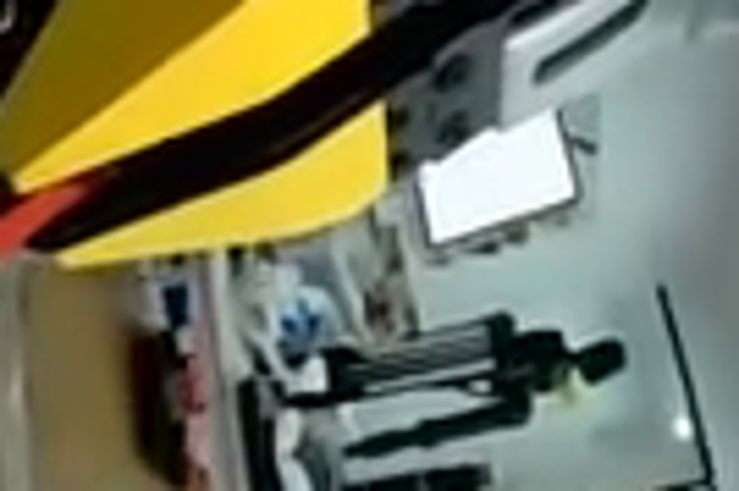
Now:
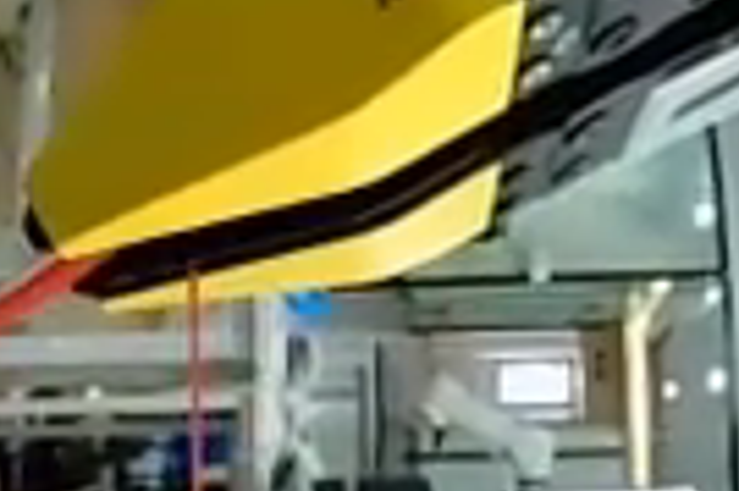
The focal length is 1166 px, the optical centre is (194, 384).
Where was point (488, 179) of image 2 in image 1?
[374, 120]
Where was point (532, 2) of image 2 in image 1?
out of view
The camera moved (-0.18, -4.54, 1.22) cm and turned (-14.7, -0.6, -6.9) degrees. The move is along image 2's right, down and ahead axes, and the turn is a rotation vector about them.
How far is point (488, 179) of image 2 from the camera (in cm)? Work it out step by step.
Match in image 1: (374, 120)
Lens distortion: too large to triangulate
Estimated depth ≈ 12.4 cm
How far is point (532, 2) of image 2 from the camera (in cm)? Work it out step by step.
Match in image 1: out of view, so can't triangulate
Estimated depth ≈ 9.0 cm
